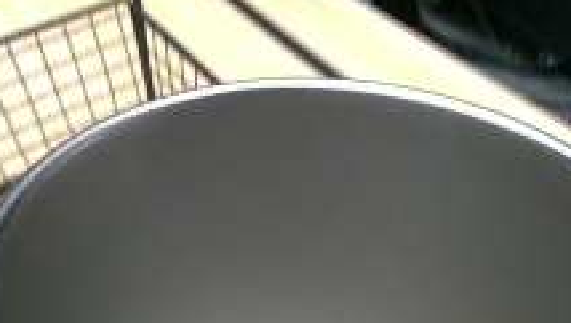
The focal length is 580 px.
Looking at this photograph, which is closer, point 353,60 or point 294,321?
point 294,321

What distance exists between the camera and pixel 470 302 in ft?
0.306

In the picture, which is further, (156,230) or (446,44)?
(446,44)

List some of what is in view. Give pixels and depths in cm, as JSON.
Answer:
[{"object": "cup", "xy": [350, 310], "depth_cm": 10.6}]

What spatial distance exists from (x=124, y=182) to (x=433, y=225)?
48mm

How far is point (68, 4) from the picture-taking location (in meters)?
0.431

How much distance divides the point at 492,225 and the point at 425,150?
15 mm

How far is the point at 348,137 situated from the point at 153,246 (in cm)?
3.4

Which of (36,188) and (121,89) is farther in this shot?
(121,89)

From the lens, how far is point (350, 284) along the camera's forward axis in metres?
0.103

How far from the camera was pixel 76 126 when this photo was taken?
1.074 ft

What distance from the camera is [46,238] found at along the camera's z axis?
7.0cm

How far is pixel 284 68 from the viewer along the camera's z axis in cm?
37.2

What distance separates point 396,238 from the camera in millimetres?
97

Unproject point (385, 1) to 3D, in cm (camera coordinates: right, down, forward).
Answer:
(24.8, -40.0, 151.1)

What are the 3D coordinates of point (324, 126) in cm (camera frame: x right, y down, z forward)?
(0.6, -0.5, 8.9)

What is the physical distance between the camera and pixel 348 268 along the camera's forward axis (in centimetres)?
10.2

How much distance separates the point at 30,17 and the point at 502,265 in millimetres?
411
